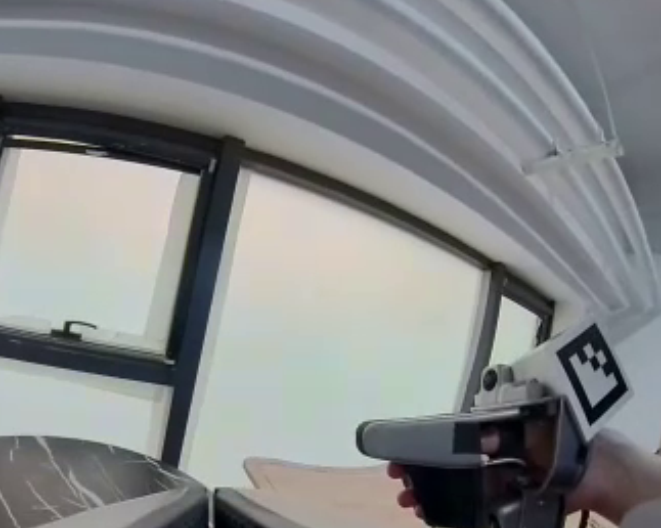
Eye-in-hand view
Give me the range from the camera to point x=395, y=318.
62.3 inches
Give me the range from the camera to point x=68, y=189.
34.4 inches
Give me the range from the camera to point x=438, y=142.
53.8 inches
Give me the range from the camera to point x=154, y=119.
40.0 inches
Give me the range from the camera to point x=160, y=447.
34.3 inches
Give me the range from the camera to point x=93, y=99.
33.4 inches
